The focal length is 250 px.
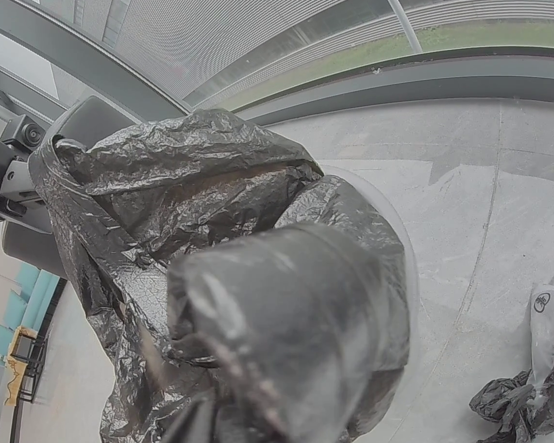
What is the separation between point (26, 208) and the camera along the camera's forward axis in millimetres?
143

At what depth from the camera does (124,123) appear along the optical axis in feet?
1.130

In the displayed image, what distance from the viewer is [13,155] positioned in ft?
0.427

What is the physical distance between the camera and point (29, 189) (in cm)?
12.3

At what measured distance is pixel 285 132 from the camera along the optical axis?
77.8 centimetres

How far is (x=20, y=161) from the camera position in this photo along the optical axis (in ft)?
0.423

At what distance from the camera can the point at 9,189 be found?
0.385 feet
